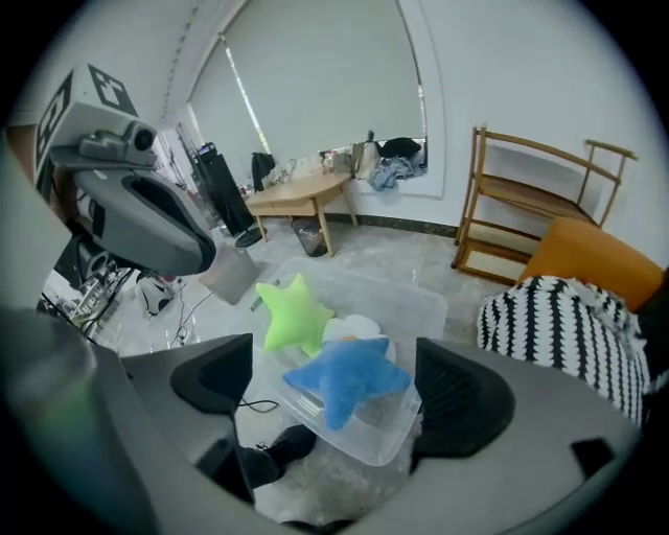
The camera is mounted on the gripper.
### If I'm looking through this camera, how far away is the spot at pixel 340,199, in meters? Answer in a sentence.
The range from the camera to the spot at pixel 340,199 is 1.218 meters.

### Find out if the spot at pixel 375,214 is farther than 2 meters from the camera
no

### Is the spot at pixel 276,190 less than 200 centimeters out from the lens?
yes

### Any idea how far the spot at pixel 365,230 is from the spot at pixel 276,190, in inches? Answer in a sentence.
The 3D distance between the spot at pixel 365,230 and the spot at pixel 276,190 comes to 30.8 inches.

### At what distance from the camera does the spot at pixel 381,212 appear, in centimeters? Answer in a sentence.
The estimated depth of the spot at pixel 381,212 from the camera is 111.1 centimeters.

